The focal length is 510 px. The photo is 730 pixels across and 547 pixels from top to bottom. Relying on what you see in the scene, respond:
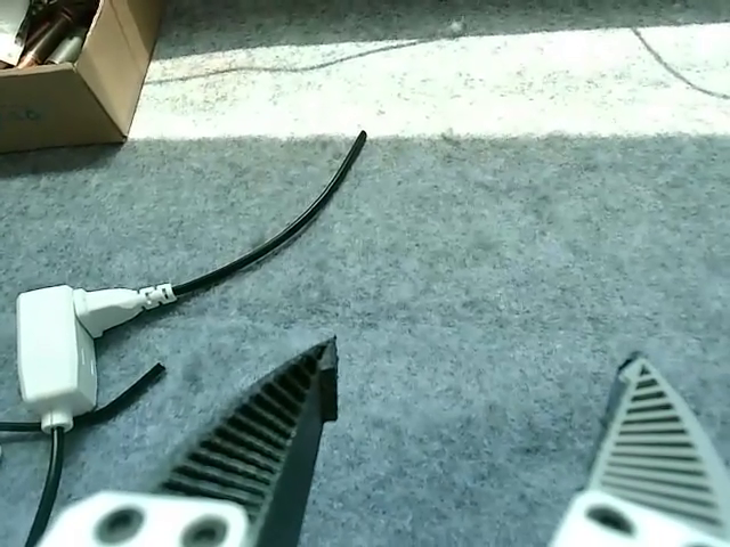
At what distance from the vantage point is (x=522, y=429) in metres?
0.189

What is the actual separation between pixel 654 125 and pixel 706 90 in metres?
0.039

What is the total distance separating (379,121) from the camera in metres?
0.273

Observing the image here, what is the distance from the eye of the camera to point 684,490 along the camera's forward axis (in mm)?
76

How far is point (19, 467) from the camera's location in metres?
0.202

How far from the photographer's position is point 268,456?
0.090m

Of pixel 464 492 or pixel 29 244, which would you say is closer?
pixel 464 492

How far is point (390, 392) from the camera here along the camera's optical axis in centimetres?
20.1

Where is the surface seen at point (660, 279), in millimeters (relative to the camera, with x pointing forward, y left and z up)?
(212, -121, -3)

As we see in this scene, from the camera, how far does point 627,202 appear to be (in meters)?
0.233

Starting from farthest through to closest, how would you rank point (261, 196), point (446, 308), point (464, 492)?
point (261, 196) → point (446, 308) → point (464, 492)

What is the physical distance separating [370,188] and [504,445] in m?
0.131

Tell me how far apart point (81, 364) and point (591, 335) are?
0.200 metres

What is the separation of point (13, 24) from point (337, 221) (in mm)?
240

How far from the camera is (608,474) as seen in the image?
8.1cm

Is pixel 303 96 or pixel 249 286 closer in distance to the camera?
pixel 249 286

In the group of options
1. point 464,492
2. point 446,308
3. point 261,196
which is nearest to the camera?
point 464,492

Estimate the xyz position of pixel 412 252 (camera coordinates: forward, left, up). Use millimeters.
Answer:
(231, -21, 9)

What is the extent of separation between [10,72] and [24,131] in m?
0.039

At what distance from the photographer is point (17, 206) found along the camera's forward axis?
27.0 cm

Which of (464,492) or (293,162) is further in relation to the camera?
(293,162)

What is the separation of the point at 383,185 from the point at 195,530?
0.199m

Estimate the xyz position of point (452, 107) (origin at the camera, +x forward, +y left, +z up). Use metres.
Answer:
(0.273, -0.046, 0.088)
